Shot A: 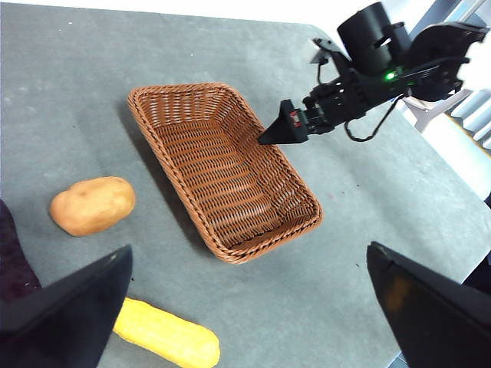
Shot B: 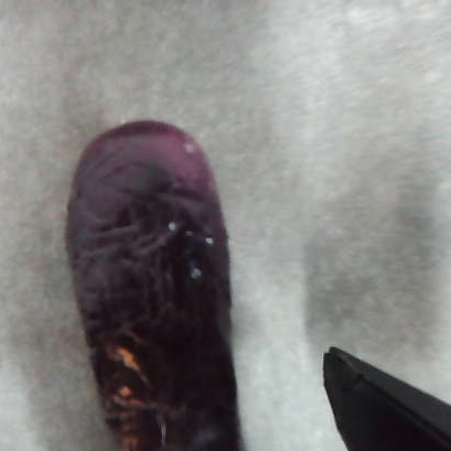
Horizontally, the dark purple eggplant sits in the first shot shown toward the left.
